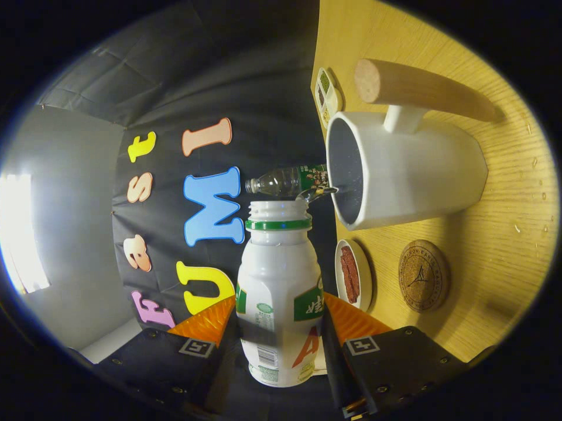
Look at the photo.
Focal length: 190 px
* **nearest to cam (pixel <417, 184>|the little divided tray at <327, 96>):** pixel <417, 184>
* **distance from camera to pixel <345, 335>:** 7.3 cm
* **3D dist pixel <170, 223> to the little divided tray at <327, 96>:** 83.8 cm
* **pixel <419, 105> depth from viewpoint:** 4.7 cm
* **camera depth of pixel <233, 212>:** 75.3 cm
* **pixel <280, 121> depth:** 74.4 cm
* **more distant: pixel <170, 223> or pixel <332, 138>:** pixel <170, 223>
